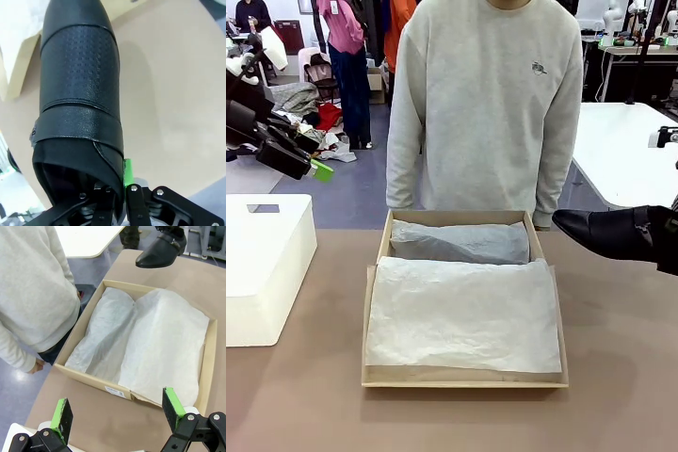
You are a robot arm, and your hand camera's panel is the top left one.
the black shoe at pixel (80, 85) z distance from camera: 10.9 cm
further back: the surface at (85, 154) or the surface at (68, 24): the surface at (68, 24)
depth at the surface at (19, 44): 25.9 cm
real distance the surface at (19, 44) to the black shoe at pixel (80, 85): 23.7 cm
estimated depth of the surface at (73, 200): 9.1 cm
